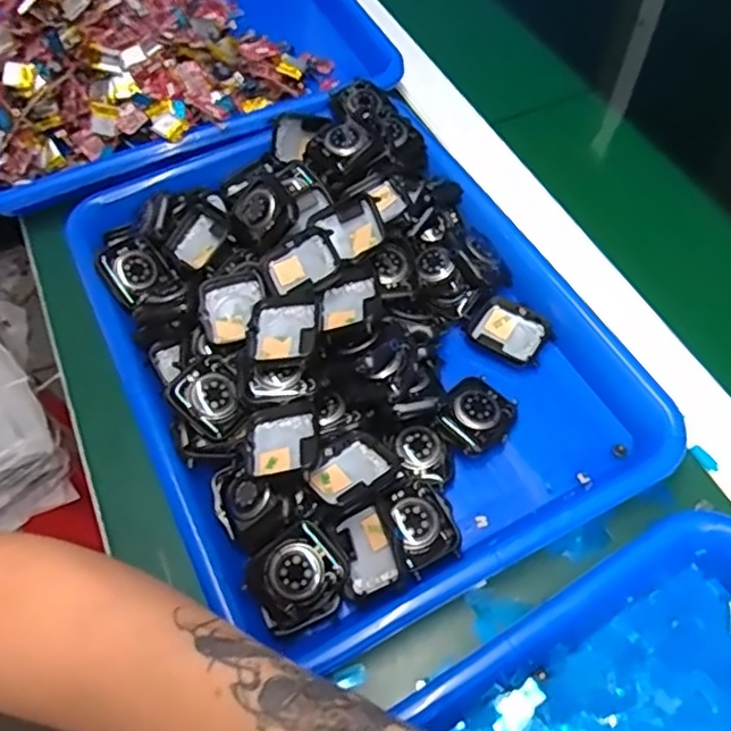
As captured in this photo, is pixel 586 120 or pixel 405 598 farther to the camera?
pixel 586 120

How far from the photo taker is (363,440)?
1.119 feet

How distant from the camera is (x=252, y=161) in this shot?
0.466 metres

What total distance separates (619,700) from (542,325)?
0.200m

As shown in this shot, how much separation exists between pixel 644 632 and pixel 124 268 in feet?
1.113

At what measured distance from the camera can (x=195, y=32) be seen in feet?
1.649

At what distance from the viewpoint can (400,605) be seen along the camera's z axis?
0.303 meters

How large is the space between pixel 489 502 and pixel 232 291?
184mm

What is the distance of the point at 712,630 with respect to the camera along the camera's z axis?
31.0 centimetres

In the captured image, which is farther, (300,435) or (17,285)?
(17,285)

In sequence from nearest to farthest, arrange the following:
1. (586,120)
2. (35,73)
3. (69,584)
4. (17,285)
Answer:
(69,584) < (35,73) < (586,120) < (17,285)

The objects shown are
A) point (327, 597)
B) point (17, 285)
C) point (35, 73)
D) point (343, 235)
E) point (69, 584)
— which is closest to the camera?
point (69, 584)

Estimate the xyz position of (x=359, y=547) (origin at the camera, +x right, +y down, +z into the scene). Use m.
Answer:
(-0.003, 0.088, 0.326)

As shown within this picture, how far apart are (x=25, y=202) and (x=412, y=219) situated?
0.260 m

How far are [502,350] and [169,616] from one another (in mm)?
229

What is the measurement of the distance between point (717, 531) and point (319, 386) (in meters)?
0.202

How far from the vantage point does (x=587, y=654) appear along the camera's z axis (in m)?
0.305

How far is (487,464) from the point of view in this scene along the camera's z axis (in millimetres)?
359

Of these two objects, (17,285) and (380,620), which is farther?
(17,285)

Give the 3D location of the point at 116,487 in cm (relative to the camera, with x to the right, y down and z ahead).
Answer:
(-15.6, 7.6, 42.1)

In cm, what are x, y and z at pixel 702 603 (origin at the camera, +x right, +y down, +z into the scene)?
(15.8, 11.2, 31.6)

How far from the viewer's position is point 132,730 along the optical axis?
0.262 m

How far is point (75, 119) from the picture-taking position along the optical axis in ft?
1.569
